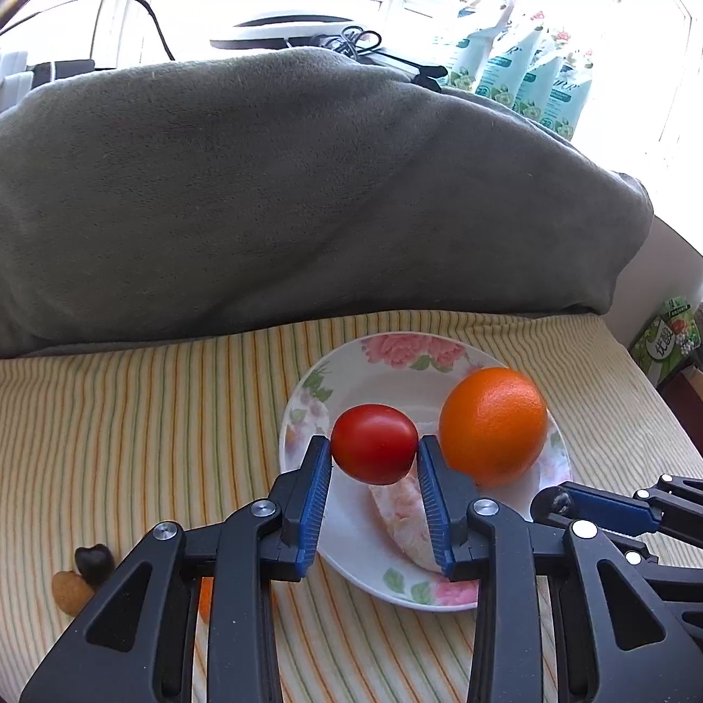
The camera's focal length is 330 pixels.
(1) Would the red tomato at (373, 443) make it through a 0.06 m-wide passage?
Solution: Yes
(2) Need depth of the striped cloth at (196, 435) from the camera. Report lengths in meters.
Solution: 0.176 m
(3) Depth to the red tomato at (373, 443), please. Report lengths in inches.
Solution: 4.4 in
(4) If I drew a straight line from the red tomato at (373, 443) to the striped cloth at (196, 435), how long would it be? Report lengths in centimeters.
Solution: 12.6 cm
